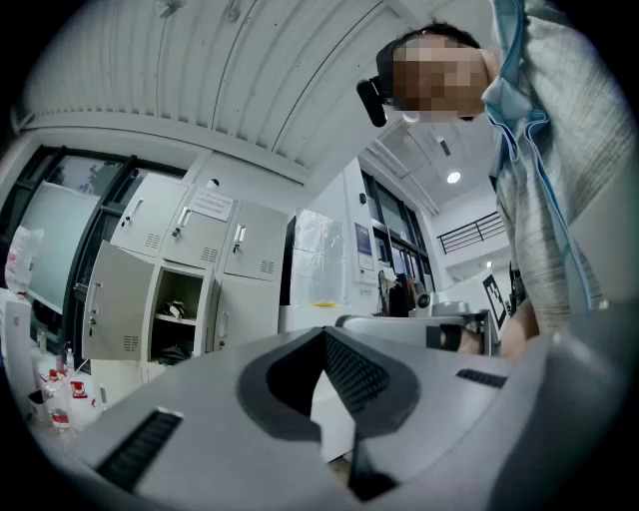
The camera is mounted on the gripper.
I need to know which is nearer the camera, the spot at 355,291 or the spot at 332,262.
the spot at 332,262
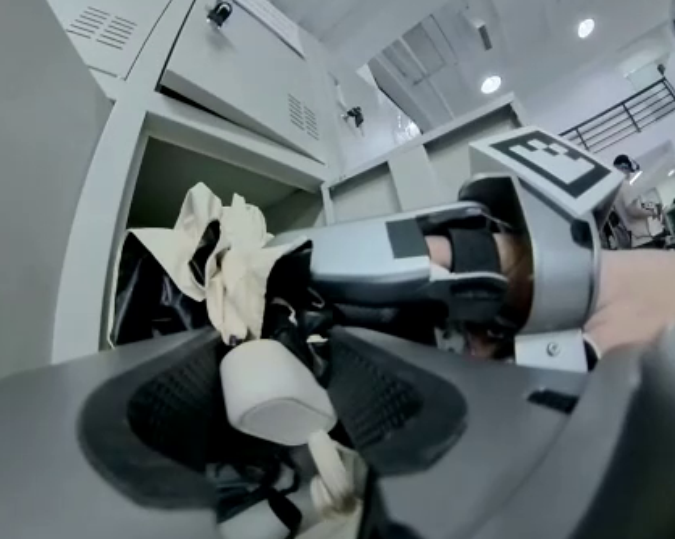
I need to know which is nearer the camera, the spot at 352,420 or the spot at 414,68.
the spot at 352,420
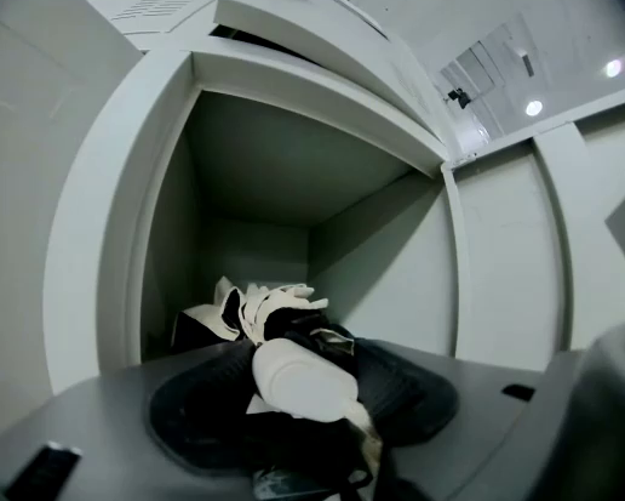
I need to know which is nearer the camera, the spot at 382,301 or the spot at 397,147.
the spot at 397,147
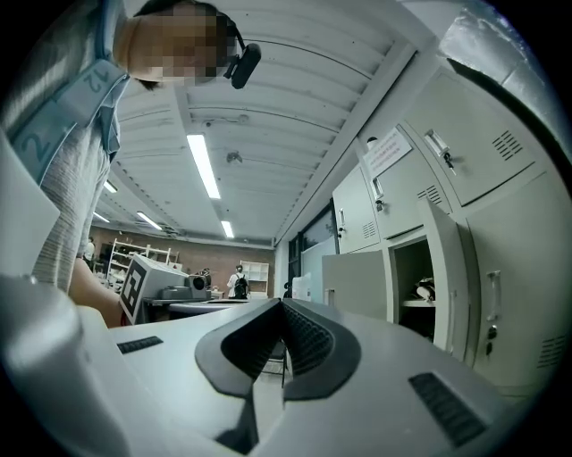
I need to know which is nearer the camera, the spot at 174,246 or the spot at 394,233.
the spot at 394,233
